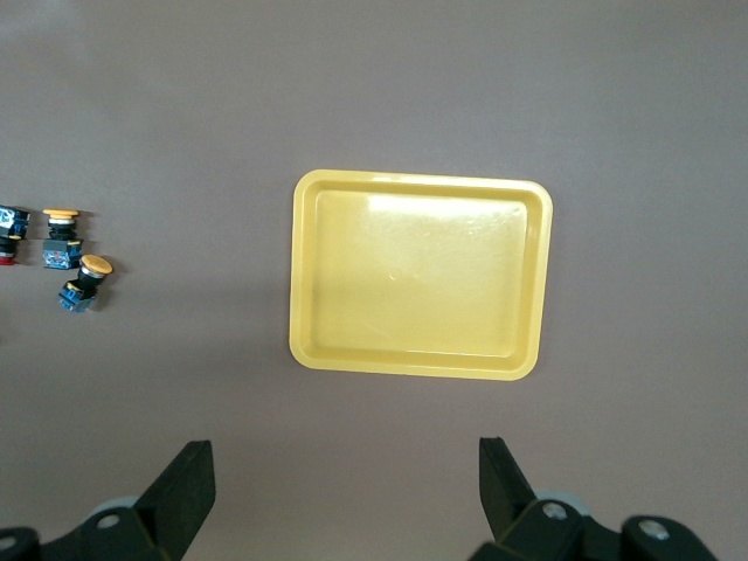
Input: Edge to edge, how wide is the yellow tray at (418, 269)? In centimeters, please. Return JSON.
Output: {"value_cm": 33.1}
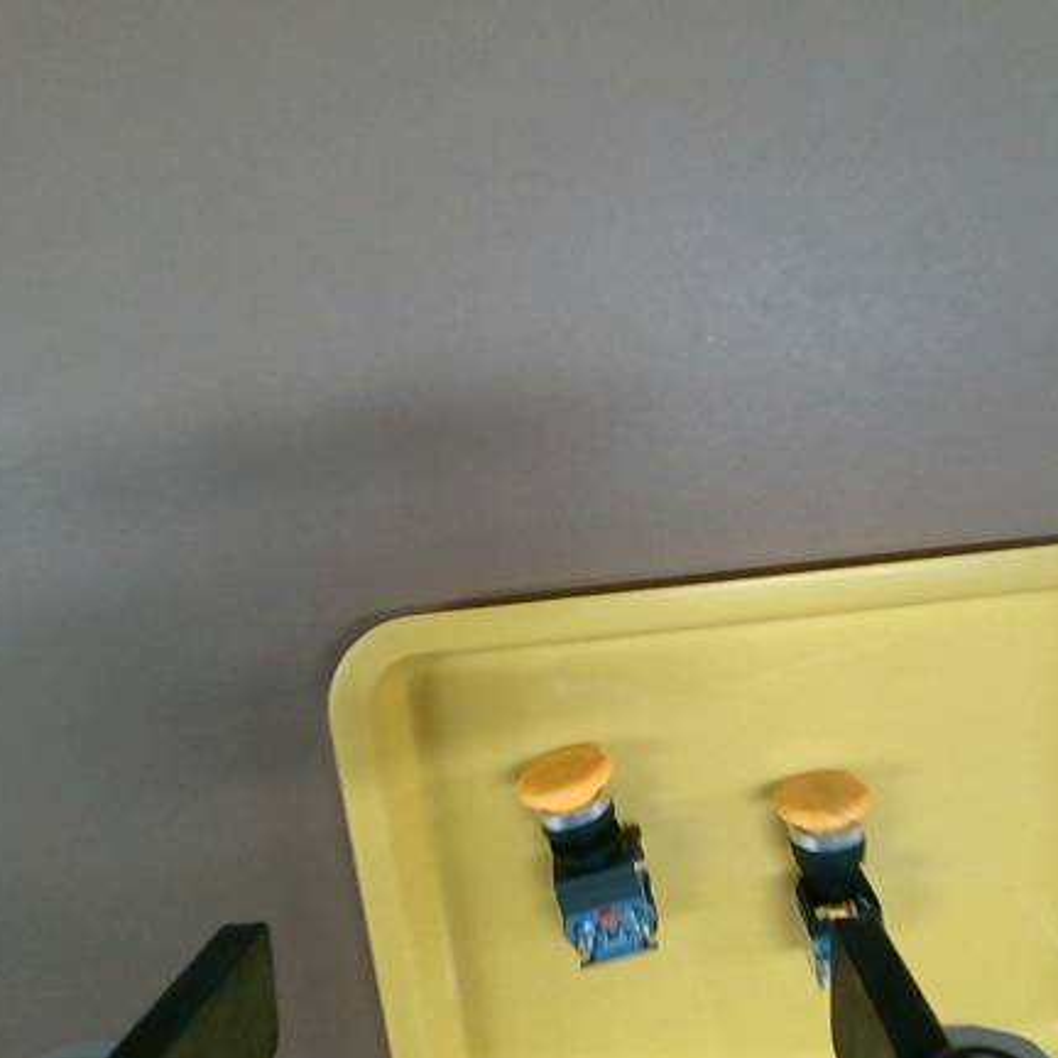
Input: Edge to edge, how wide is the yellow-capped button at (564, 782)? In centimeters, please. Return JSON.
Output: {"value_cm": 3.5}
